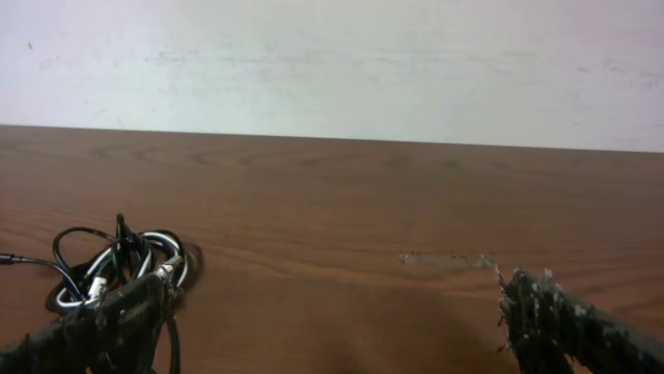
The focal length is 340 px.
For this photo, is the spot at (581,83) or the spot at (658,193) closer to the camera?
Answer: spot at (658,193)
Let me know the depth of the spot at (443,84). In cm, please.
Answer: 55.5
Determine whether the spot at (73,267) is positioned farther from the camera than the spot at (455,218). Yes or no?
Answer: No.
